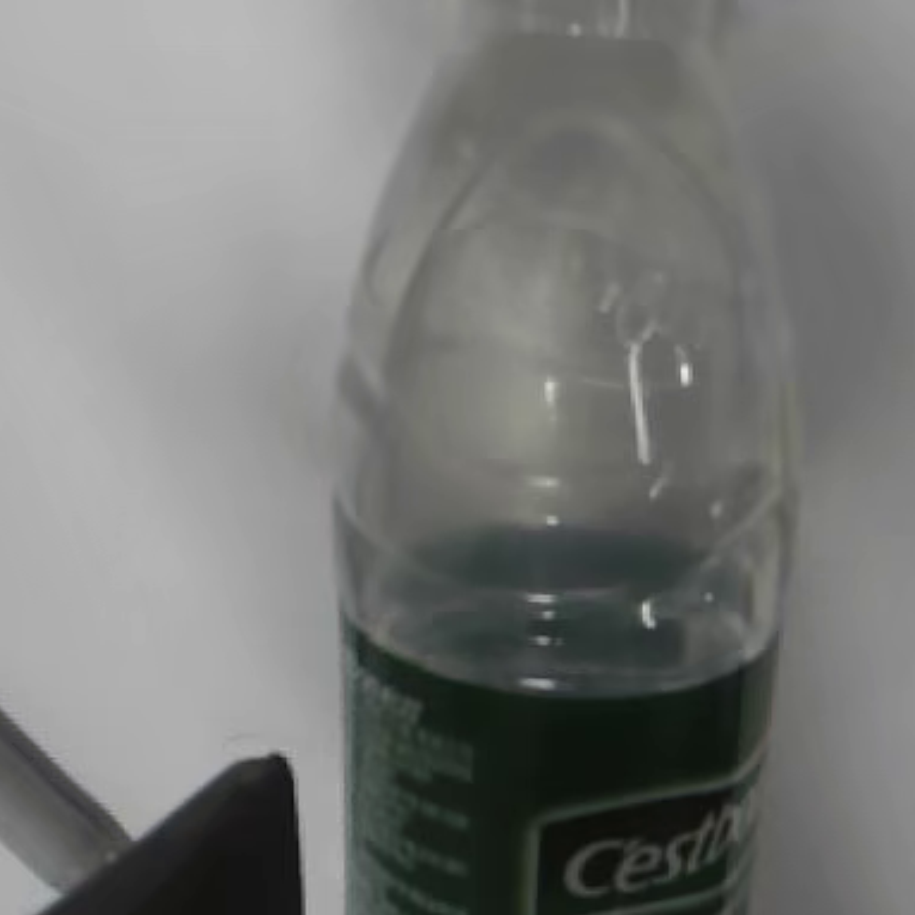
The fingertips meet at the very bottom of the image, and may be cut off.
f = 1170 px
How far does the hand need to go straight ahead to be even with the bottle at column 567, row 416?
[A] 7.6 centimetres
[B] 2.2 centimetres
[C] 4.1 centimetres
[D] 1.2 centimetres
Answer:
[A] 7.6 centimetres
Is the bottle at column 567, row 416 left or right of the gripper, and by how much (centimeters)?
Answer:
0.6 centimetres left
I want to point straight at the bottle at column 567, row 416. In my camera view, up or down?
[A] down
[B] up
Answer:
[B] up
